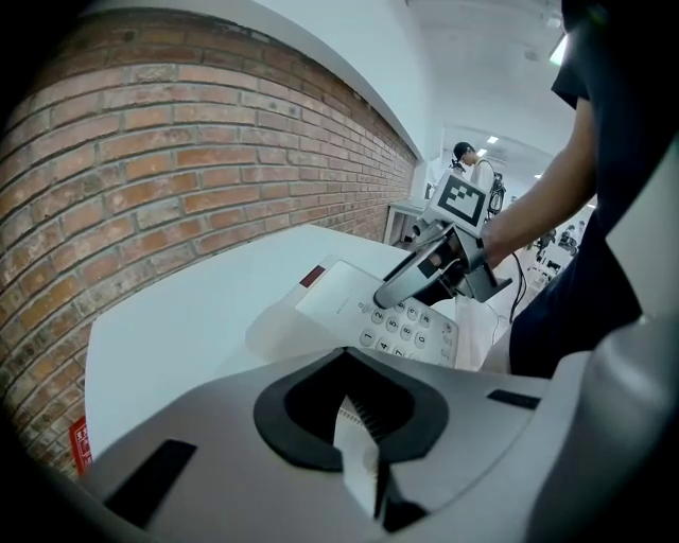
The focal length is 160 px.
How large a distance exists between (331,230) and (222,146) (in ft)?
1.518

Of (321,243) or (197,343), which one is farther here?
(321,243)

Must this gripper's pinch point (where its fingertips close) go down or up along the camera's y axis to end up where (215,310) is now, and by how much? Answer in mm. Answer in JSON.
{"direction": "down", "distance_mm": 25}

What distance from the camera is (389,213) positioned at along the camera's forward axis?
1.641 metres

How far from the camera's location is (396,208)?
158.8 centimetres

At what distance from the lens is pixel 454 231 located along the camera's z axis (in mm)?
150

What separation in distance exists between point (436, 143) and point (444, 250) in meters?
2.977

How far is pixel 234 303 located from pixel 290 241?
11.70 inches

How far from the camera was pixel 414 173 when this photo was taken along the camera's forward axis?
219.0cm

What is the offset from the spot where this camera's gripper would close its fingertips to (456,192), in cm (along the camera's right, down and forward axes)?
(12.5, -14.3, 4.0)

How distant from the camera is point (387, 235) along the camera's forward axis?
176.8cm

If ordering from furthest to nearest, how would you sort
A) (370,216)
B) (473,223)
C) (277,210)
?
(370,216)
(277,210)
(473,223)

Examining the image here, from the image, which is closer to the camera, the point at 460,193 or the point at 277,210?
the point at 460,193

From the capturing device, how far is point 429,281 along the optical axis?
160 millimetres

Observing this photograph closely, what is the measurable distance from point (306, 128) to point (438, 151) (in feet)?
8.631

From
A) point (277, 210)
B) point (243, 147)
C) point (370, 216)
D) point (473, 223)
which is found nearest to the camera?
point (473, 223)

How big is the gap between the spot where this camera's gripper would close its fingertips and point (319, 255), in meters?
0.371

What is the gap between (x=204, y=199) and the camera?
1.069 feet

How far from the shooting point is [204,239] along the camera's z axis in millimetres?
361

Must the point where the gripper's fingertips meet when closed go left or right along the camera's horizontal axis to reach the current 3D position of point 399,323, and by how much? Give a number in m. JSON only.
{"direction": "right", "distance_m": 0.059}

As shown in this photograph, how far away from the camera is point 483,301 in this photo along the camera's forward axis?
0.532 feet

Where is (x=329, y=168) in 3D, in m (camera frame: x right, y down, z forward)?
(-0.056, -0.488, 0.687)

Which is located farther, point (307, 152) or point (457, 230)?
point (307, 152)

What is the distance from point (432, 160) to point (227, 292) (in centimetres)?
304.0

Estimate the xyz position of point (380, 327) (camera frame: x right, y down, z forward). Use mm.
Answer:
(43, 63, 168)

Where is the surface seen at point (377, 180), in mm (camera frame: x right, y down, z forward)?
(288, -717, 1169)

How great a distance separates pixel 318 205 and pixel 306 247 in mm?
329
